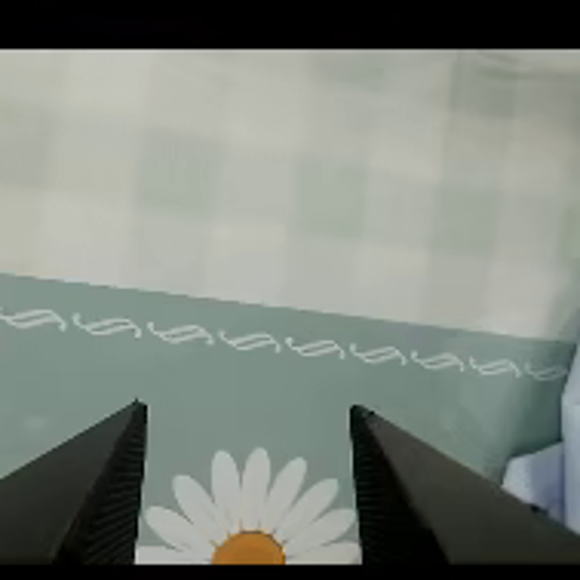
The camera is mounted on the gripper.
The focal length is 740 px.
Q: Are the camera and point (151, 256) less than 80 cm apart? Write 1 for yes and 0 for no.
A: 1
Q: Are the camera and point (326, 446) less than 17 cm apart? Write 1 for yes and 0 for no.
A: 0
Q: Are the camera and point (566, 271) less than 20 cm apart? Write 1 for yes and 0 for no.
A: 0
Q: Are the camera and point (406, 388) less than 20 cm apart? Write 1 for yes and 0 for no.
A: 0
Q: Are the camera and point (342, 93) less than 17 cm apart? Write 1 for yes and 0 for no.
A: 0
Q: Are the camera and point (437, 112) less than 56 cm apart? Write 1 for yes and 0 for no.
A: 1
